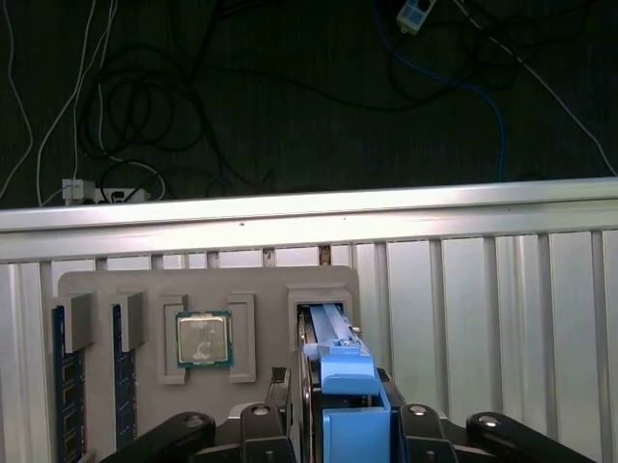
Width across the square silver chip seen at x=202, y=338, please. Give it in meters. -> 0.037 m
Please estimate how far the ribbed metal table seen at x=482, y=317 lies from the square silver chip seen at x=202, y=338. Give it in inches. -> 7.8 in
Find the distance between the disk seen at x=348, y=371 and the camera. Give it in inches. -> 4.6 in
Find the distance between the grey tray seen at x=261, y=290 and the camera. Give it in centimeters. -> 26.5 cm
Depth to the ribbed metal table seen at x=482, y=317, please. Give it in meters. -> 0.276 m
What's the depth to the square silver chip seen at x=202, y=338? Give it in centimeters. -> 25.3 cm
